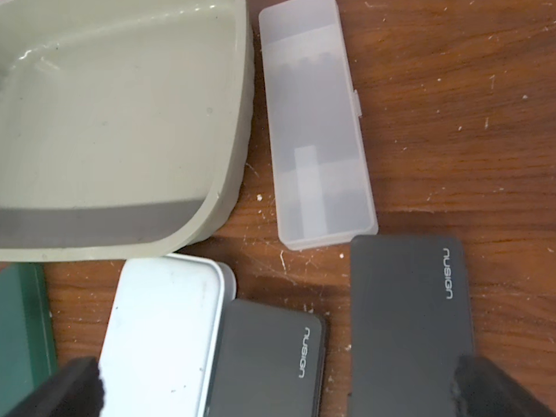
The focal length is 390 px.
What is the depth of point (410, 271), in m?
0.242
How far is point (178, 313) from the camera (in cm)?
27.8
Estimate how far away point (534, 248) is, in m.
0.243
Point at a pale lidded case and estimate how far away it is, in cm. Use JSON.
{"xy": [163, 365], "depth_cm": 26.9}
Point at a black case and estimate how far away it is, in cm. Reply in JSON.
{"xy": [265, 407], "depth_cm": 24.3}
